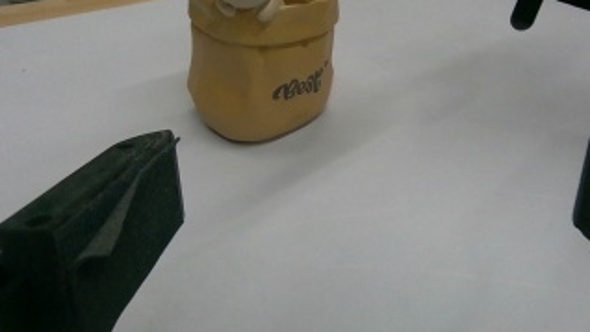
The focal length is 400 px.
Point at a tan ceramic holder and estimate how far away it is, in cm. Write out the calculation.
Position in the image: (260, 73)
Edge pixels: (192, 51), (331, 54)
Size in the image = sqrt((331 - 192)**2 + (54 - 51)**2) = 139 px
Real size ~ 7.4 cm
Distance from the camera = focal length * real size / size in the image = 400 * 7.4 / 139 = 21.3 cm
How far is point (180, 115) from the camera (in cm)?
24.0
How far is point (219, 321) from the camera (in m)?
0.15
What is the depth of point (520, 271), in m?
0.18
